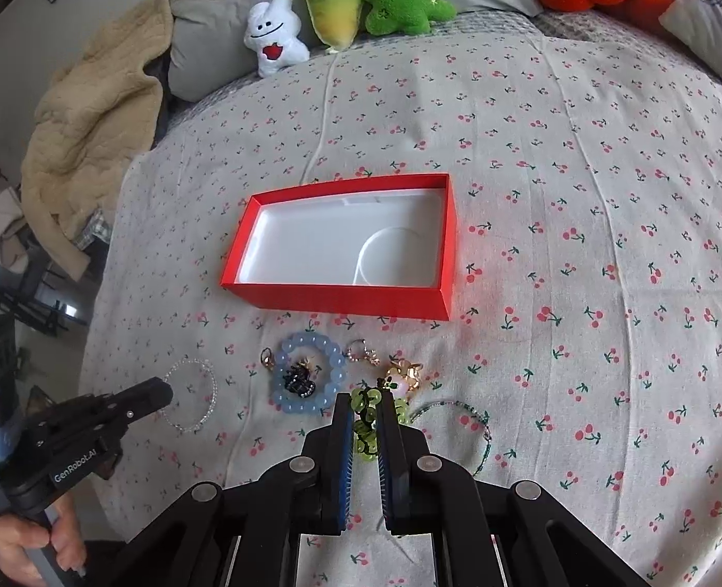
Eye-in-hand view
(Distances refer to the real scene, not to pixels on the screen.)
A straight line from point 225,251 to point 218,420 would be 18.7 cm long.
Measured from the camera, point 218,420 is 25.4 cm away.
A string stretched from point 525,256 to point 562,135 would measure 16.5 cm.
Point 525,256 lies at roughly 22.4 cm from the camera.
